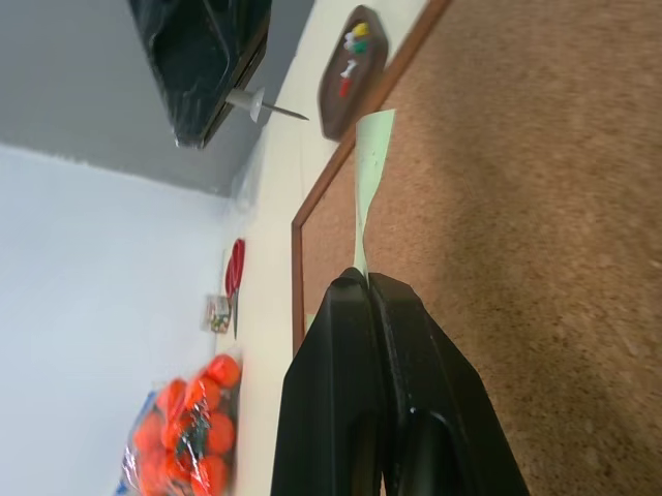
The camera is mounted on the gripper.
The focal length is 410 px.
Question: Looking at this photo, would you say point (163,45) is nearer to the camera than point (336,130)? True or false?
Answer: True

Question: depth of point (193,220)
No need to be exact.
Answer: 32 inches

Question: Which would the camera see as farther away: point (350,66) or point (254,191)?
Answer: Point (254,191)

